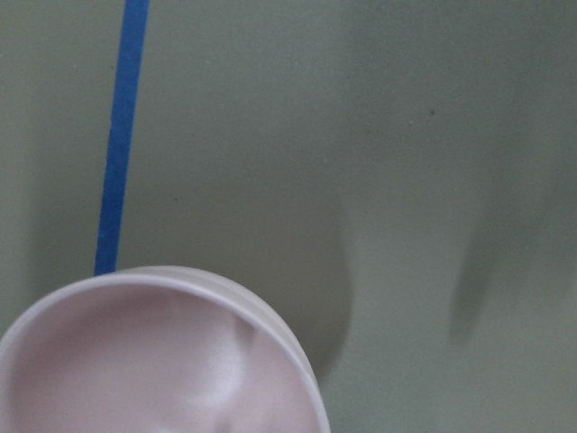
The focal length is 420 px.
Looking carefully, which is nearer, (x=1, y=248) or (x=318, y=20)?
(x=318, y=20)

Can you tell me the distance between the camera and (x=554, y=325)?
0.179 meters

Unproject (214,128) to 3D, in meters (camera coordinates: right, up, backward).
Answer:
(-0.031, 0.037, -0.176)

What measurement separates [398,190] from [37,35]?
0.165 m

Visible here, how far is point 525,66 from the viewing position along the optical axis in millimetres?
161

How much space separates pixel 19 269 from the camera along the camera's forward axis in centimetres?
19.6

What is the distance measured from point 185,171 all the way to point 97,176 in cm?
4.0

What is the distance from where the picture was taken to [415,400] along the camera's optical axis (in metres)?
0.191

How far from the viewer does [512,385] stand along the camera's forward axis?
0.185 metres

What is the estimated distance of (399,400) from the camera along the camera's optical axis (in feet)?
0.628

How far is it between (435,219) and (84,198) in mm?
154

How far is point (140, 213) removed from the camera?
7.31 inches

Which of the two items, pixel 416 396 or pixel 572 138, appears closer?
pixel 572 138

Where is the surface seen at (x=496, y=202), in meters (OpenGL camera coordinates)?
(0.085, 0.005, -0.171)

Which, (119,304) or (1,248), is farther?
(1,248)

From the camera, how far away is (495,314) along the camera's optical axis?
18.0 cm

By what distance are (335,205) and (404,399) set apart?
0.096 metres

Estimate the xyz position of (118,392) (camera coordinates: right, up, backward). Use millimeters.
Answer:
(-75, -78, -182)

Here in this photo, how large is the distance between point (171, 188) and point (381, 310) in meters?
0.107

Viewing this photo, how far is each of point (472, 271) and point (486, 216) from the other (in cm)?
2.4

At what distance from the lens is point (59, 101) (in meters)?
0.179
